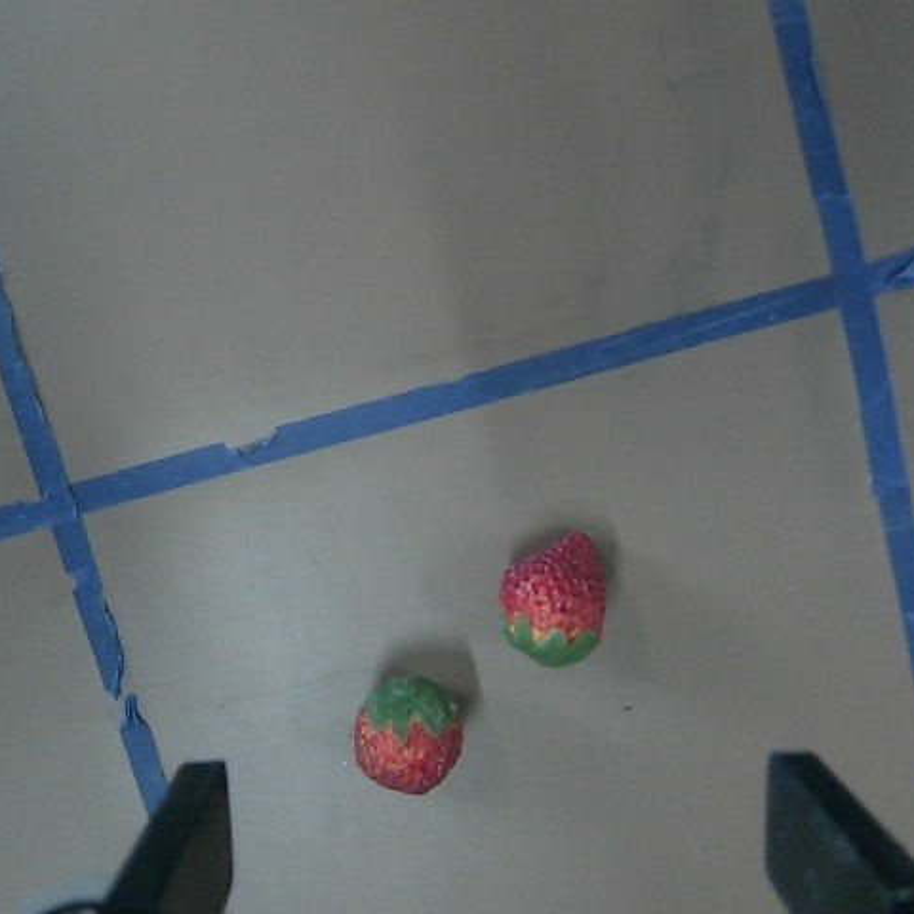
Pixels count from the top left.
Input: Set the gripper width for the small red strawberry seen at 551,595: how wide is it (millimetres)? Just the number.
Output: 29
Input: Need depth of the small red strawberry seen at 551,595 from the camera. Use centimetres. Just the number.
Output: 24.2
